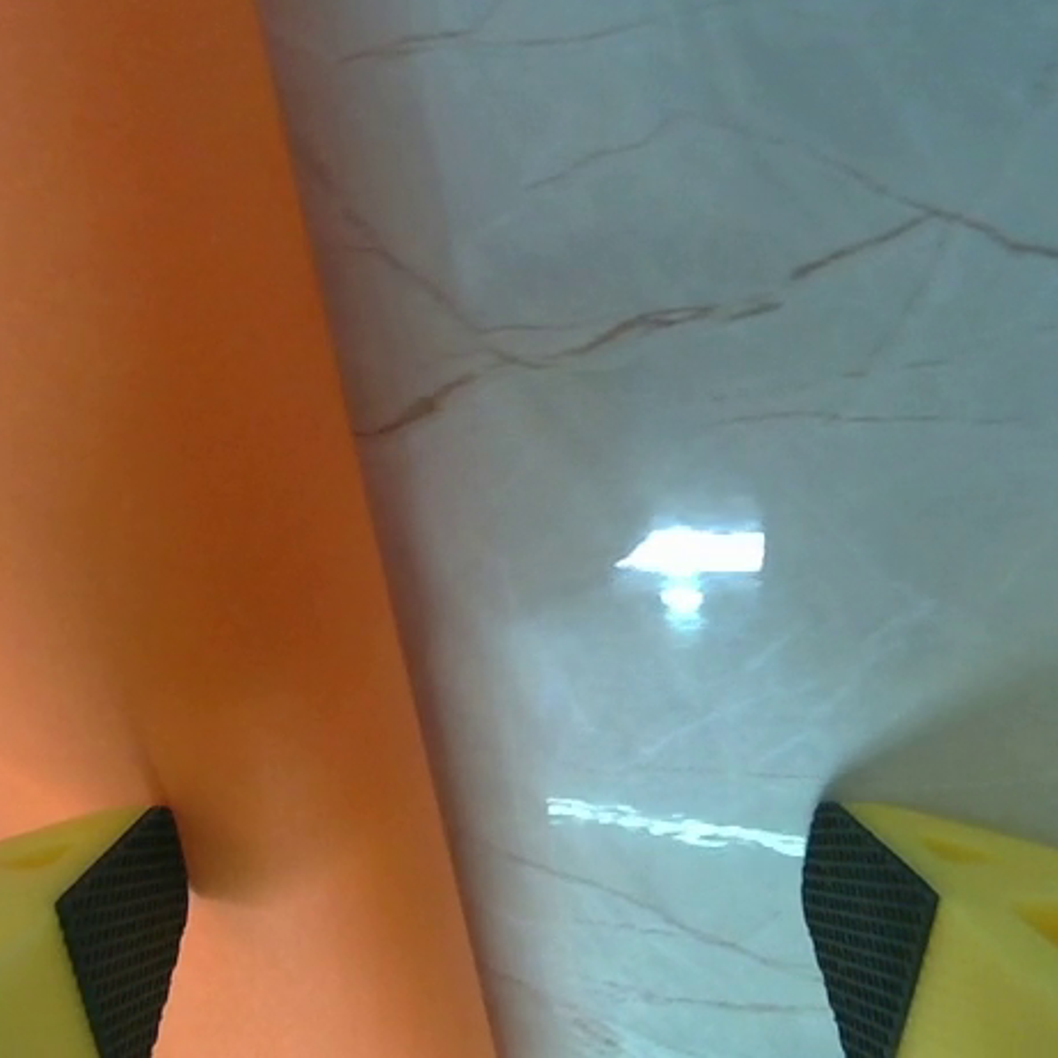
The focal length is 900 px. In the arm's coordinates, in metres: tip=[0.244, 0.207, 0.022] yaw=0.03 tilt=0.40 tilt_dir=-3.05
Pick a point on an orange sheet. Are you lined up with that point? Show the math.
Orange sheet: at (58, 485)
Going straight down, the gripper lands at: (536, 764)
Gap right in the image: about -0.043 m
Gap up in the image: about 0.037 m
Image right, in the arm's axes = (cos(yaw), sin(yaw)) = (cos(0.03), sin(0.03)) = (1.000, 0.030)
Image up, in the arm's axes = (-sin(yaw), cos(yaw)) = (-0.030, 1.000)
Move = gap right * image right + gap up * image up = -0.043 * (1.000, 0.030) + 0.037 * (-0.030, 1.000) = (-0.044, 0.036) m
Target = tip + move = (0.244, 0.207) + (-0.044, 0.036) = (0.200, 0.243) m
Length of the move = sqrt((-0.044)^2 + 0.036^2) = 0.057 m
Lined up (within 0.02 m)? 0.057 >= 0.02, so no
